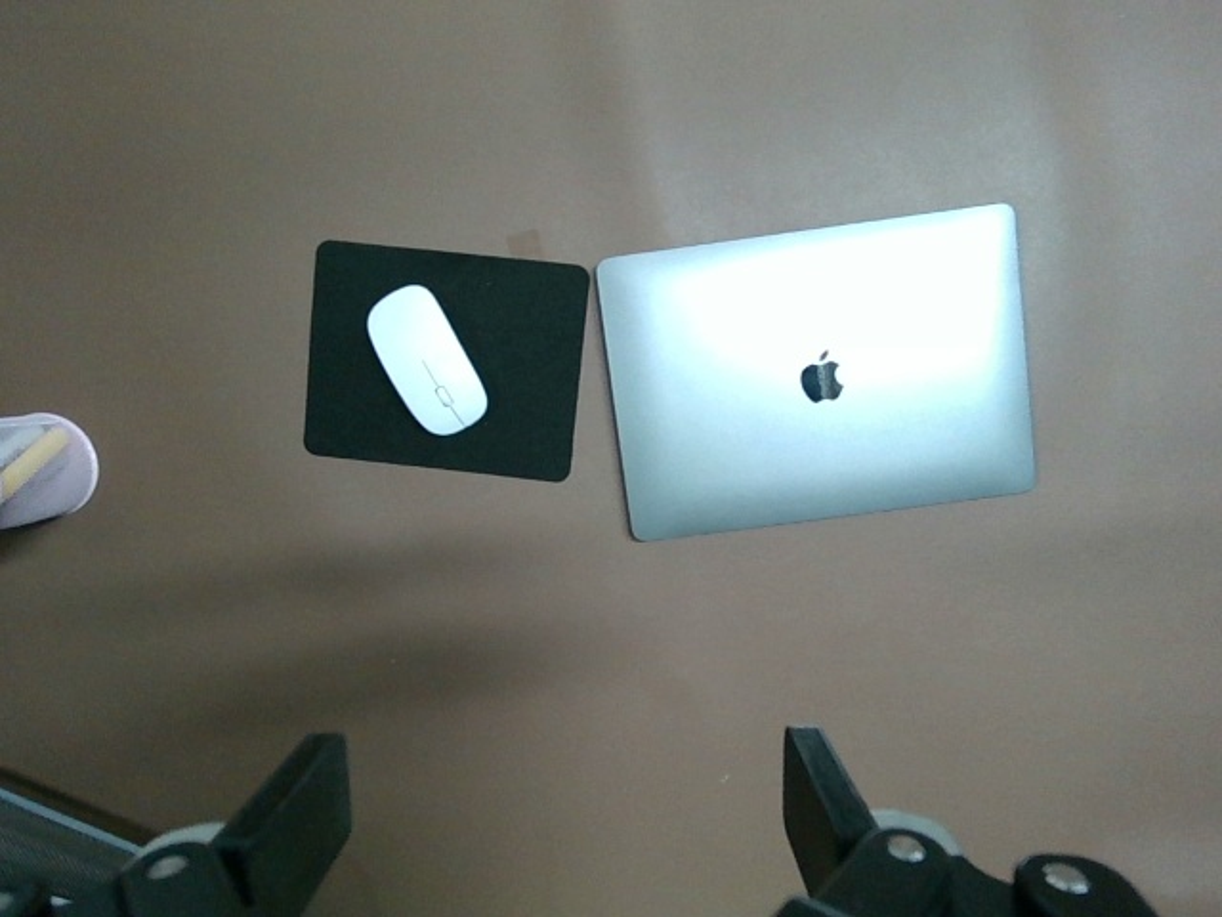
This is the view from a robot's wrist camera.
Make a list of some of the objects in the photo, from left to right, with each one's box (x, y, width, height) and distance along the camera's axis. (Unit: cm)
black mouse pad: [304, 241, 286, 240]; 55.2 cm
white computer mouse: [367, 285, 122, 151]; 53.5 cm
silver laptop: [598, 204, 437, 337]; 54.2 cm

